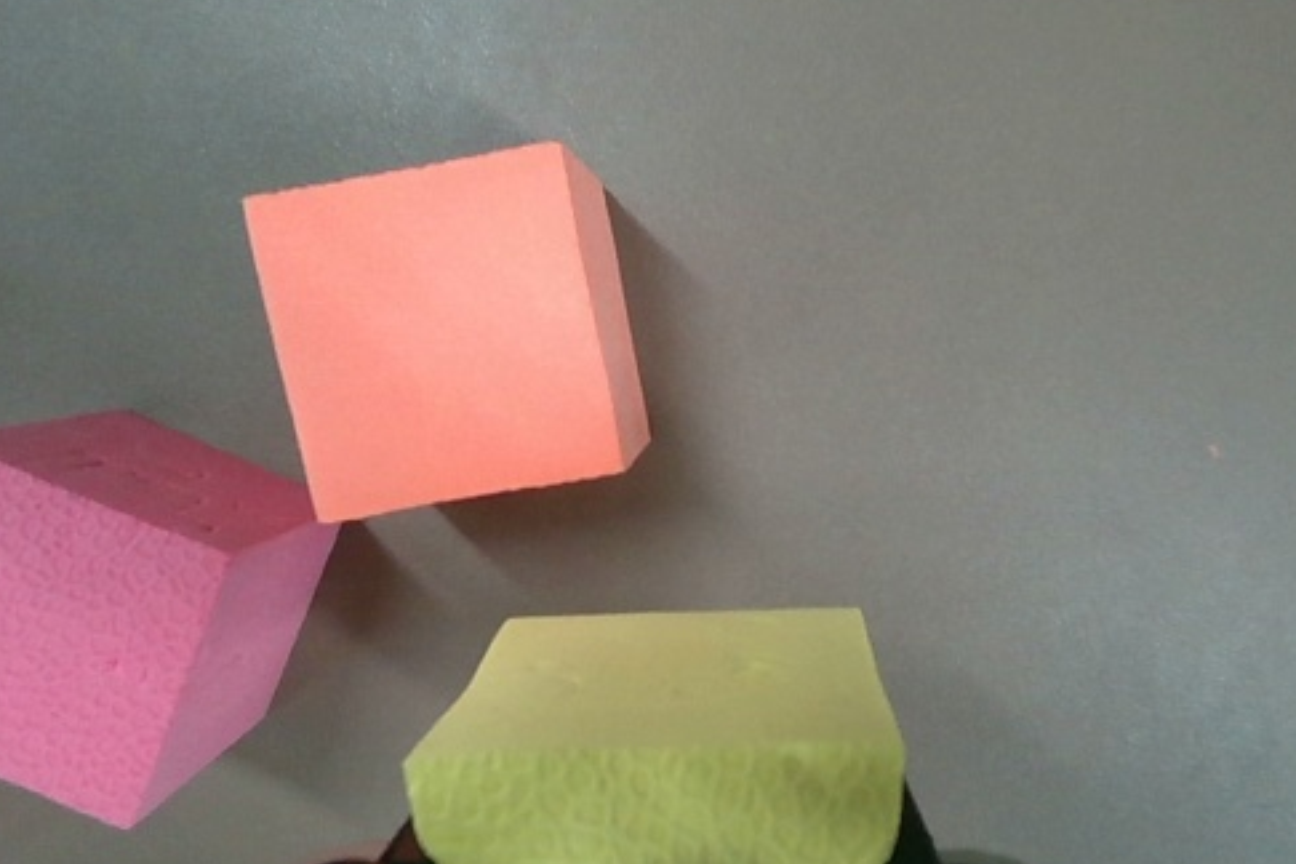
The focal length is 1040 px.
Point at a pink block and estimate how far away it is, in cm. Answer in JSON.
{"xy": [102, 588], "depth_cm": 19.5}
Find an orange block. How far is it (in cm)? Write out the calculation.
Location: (446, 308)
Edge pixels: (418, 168), (478, 494)
Size in pixels = √((478 - 418)² + (494 - 168)²) = 331 px
Physical size ≈ 6.0 cm
Distance from the camera = focal length × physical size / size in pixels = 1040 × 6.0 / 331 = 18.9 cm
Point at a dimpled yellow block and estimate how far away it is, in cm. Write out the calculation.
Location: (654, 801)
Edge pixels: (427, 850), (893, 836)
Size in pixels = √((893 - 427)² + (850 - 836)²) = 466 px
Physical size ≈ 5.7 cm
Distance from the camera = focal length × physical size / size in pixels = 1040 × 5.7 / 466 = 12.7 cm
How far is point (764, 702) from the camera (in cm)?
13.4
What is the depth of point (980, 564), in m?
0.254
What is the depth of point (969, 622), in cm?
25.5
